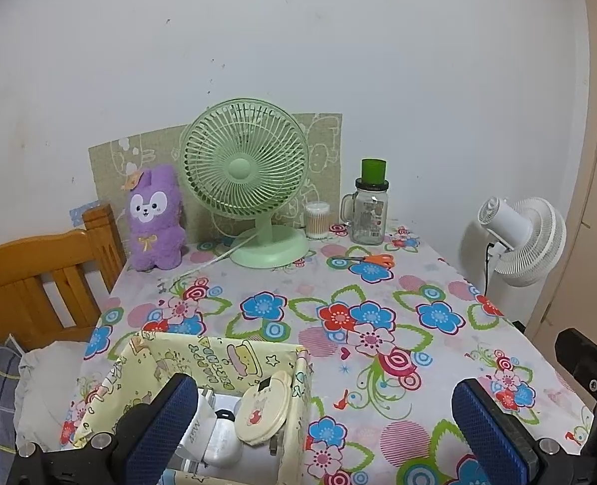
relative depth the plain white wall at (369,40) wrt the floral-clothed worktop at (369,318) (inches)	5.9
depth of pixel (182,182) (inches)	26.1
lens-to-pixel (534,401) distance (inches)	10.6
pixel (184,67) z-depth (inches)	21.7
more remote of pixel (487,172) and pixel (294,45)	pixel (487,172)
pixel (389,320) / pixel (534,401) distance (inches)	10.0
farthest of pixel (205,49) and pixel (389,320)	pixel (205,49)
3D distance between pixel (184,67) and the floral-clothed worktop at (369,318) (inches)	24.5
